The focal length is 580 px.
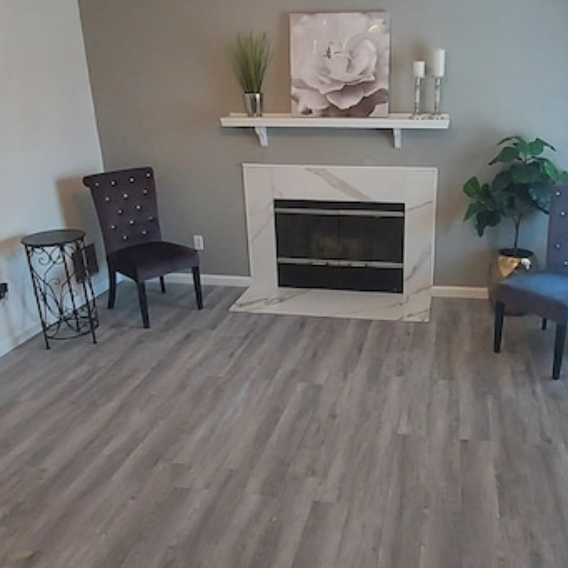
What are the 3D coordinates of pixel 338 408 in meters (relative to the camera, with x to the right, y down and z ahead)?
(0.30, 0.64, 3.01)

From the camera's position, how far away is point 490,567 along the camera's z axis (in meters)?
1.97

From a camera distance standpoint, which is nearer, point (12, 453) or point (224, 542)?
point (224, 542)

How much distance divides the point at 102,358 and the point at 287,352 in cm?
113

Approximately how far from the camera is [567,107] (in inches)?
144

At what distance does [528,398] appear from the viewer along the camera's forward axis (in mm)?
2955

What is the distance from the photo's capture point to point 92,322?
4033mm

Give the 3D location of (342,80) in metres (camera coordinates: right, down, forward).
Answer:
(0.42, -1.41, 3.97)

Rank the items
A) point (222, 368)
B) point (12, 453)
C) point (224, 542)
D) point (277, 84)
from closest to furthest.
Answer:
point (224, 542), point (12, 453), point (222, 368), point (277, 84)

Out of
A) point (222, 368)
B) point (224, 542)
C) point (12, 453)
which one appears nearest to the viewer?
point (224, 542)

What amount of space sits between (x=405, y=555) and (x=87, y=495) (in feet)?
4.35

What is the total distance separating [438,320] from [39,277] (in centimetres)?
268

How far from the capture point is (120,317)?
4.34 metres

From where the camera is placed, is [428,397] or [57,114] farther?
[57,114]

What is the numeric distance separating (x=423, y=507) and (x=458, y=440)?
502 millimetres

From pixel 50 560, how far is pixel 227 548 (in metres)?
0.62

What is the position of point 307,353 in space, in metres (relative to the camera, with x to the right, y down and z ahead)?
(0.16, 0.43, 3.64)

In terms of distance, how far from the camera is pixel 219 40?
13.6 ft

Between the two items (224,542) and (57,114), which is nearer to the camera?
(224,542)

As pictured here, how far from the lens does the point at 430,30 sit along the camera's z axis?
3753 millimetres

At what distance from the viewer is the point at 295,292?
15.0 ft

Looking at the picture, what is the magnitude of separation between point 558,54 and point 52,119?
134 inches

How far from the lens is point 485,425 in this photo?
277 cm
